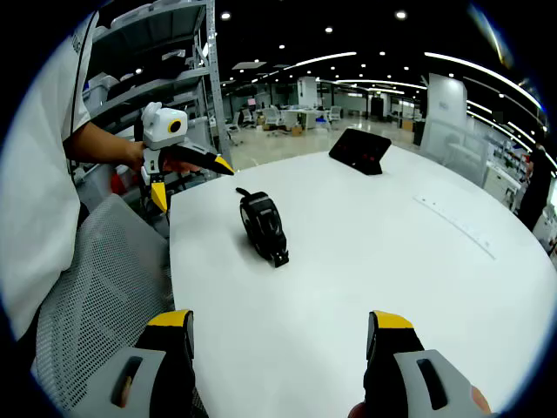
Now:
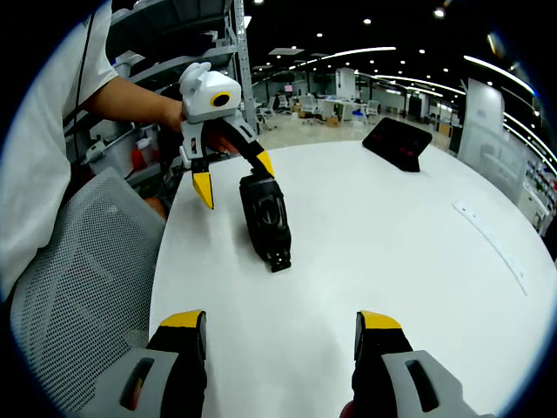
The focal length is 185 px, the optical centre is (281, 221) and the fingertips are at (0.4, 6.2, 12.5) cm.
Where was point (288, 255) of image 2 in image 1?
[286, 252]
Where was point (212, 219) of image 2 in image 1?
[213, 234]
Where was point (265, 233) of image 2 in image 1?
[267, 238]
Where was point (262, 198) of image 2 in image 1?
[263, 212]
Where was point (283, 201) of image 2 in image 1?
[278, 213]
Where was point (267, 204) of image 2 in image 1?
[268, 215]
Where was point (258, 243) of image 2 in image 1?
[262, 246]
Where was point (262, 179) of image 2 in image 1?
[259, 198]
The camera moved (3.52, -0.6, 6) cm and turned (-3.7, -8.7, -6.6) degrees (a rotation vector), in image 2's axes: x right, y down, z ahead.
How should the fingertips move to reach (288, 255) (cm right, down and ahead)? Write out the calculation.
In image 1: (286, 252)
Lens distortion: small
With the camera's turn undone = (286, 252) rotated by (3.7, 8.7, 6.6) degrees = (311, 242)
Parallax in x = 311 - 288 = 23 px
Pixels from centre = 311 - 281 = 30 px
Depth = (focal length * move right - pixels from centre * move ahead) / parallax = (185 * 3.52 - 30 * 6) / 23 = (651.2 - 180) / 23 = 471.2 / 23 = 20.5 cm
Right of the camera = (x - centre x) * depth / focal length = (288 - 281) * 20.5 / 185 = 0.8 cm
Down from the camera = (y - centre y) * depth / focal length = (255 - 221) * 20.5 / 185 = 3.8 cm
Offset = (right, down, depth) - fingertips = (0.8, 3.8, 20.5) - (0.4, 6.2, 12.5) = (0.4, -2.4, 8.0) cm
Between the fingers? no
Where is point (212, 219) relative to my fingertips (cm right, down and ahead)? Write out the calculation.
In image 1: (213, 234)
Lens distortion: small
With the camera's turn undone = (213, 234) rotated by (3.7, 8.7, 6.6) degrees = (243, 216)
Parallax in x = 243 - 212 = 31 px
Pixels from centre = 243 - 281 = -38 px
Depth = (focal length * move right - pixels from centre * move ahead) / parallax = (185 * 3.52 - (-38) * 6) / 31 = (651.2 - (-228)) / 31 = 879.2 / 31 = 28.4 cm
Right of the camera ~ -11.1 cm
Down from the camera ~ -0.2 cm
Offset = (right, down, depth) - fingertips = (-11.1, -0.2, 28.4) - (0.4, 6.2, 12.5) = (-11.5, -6.4, 15.9) cm
Between the fingers? no
